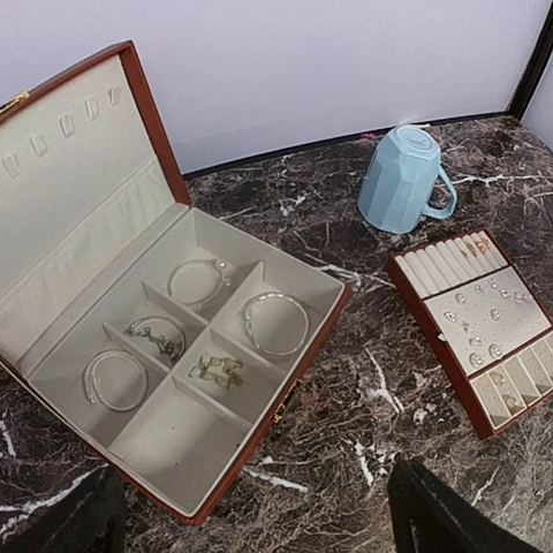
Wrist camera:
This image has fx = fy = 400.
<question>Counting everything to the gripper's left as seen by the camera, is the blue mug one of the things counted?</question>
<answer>no</answer>
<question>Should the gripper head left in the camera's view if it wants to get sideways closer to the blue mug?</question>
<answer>no</answer>
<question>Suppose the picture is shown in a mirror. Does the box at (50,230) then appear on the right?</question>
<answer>yes</answer>
